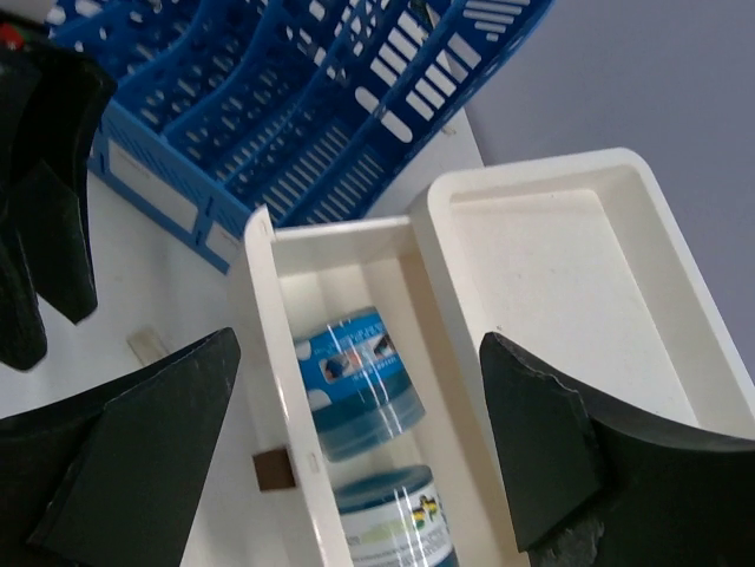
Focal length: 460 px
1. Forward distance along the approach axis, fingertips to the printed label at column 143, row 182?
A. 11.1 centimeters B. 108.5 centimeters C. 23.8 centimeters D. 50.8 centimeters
C.
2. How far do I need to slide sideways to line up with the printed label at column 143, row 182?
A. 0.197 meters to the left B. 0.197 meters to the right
A.
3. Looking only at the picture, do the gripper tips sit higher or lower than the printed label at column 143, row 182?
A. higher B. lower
B.
